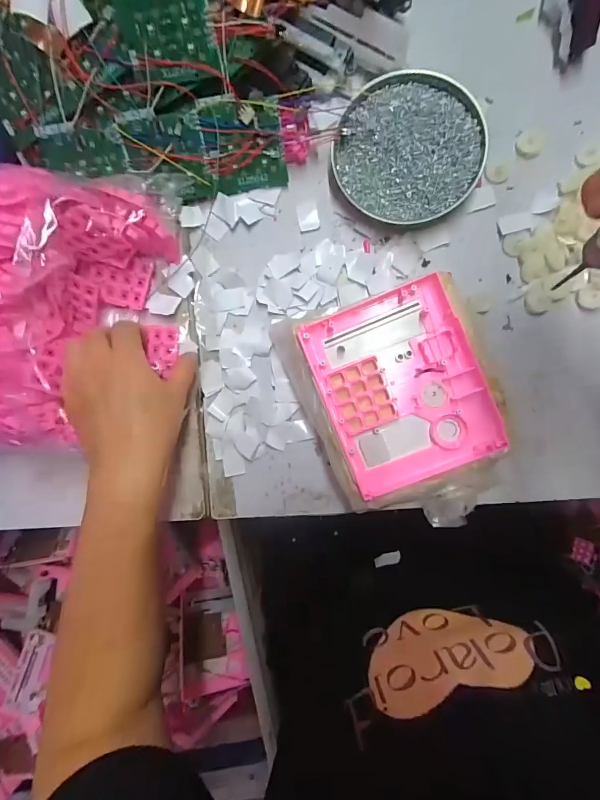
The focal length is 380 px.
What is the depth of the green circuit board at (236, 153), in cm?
35.4
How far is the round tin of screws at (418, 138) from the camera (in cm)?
35.0
